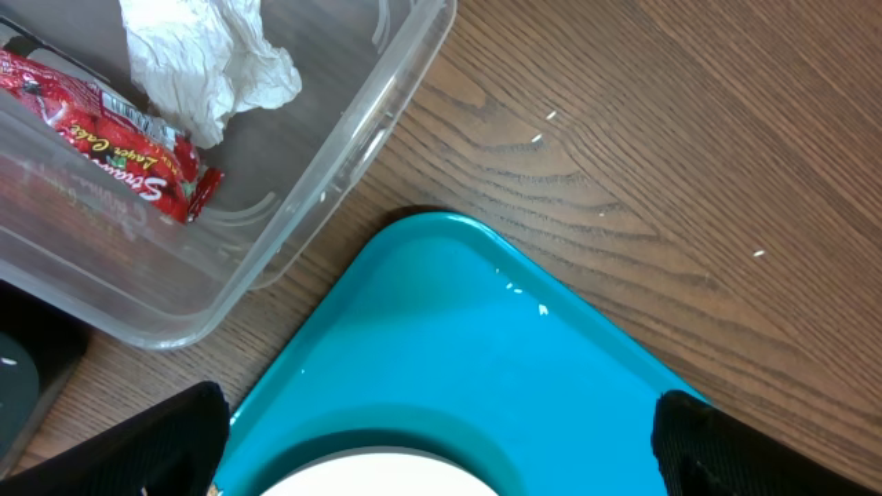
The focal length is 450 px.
Question: Should you shift left or right to be lined up with the red snack wrapper @ (127, 139)?
Answer: left

Question: From where this photo was taken, how far away is the red snack wrapper @ (127, 139)? Measure in centimetres. Just the number.
Answer: 19.1

